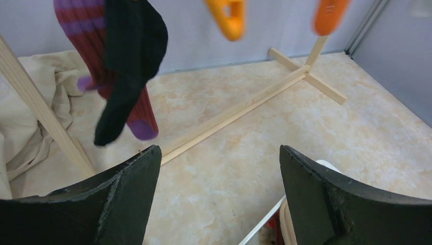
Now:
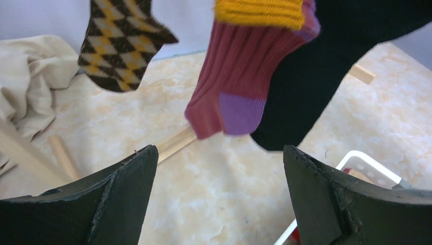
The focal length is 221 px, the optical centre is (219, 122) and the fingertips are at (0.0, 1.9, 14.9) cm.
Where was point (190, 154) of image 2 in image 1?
[189, 158]
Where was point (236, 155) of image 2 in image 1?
[227, 160]
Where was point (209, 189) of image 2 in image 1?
[204, 187]
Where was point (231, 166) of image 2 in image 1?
[223, 169]
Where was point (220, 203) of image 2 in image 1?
[213, 199]
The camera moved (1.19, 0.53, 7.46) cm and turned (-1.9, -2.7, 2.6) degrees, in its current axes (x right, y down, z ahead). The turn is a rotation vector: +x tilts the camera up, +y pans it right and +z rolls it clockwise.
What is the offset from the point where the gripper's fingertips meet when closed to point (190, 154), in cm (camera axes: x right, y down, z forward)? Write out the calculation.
Same point in image 1: (189, 158)
Lens distortion: small
Corrected for the turn = (189, 158) rotated by (1.9, 2.7, -2.6) degrees = (201, 151)
Disparity in x = 201 − 190 = 11 px
Pixels from centre = 201 − 219 = -18 px
Depth = (focal length × move right − pixels from centre × move ahead) ÷ disparity = (221 × 1.19 − (-18) × 7.46) ÷ 11 = (262.99 − (-134.28)) ÷ 11 = 397.27 ÷ 11 = 36.1 cm
Right of the camera = (x − centre x) × depth ÷ focal length = (190 − 219) × 36.1 ÷ 221 = -4.7 cm
Down from the camera = (y − centre y) × depth ÷ focal length = (154 − 122) × 36.1 ÷ 221 = 5.2 cm
Offset = (right, down, depth) − fingertips = (-4.7, 5.2, 36.1) − (0.0, 1.9, 14.9) = (-4.7, 3.3, 21.2) cm
Between the fingers? no
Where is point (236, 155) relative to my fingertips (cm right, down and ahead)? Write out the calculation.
Same point in image 1: (227, 160)
Lens distortion: small
Corrected for the turn = (227, 160) rotated by (1.9, 2.7, -2.6) degrees = (239, 152)
Disparity in x = 239 − 236 = 3 px, too small to triangulate
Depth ≈ 37.4 cm
Right of the camera = (x − centre x) × depth ÷ focal length = (236 − 219) × 37.4 ÷ 221 = 2.9 cm
Down from the camera = (y − centre y) × depth ÷ focal length = (155 − 122) × 37.4 ÷ 221 = 5.6 cm
Offset = (right, down, depth) − fingertips = (2.9, 5.6, 37.4) − (0.0, 1.9, 14.9) = (2.9, 3.7, 22.5) cm
Between the fingers? no
